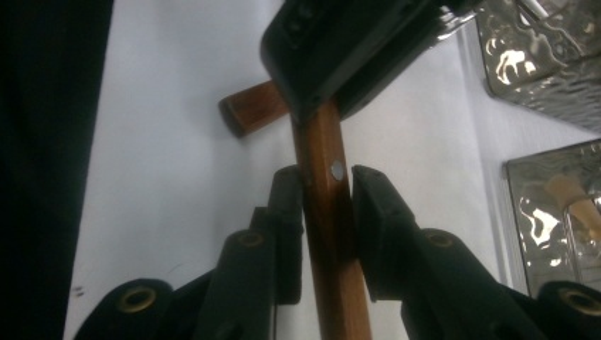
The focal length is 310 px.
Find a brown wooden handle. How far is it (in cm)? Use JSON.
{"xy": [253, 106], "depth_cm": 12.0}
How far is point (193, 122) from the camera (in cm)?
11.7
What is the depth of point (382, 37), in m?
0.066
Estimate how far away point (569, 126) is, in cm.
29.8
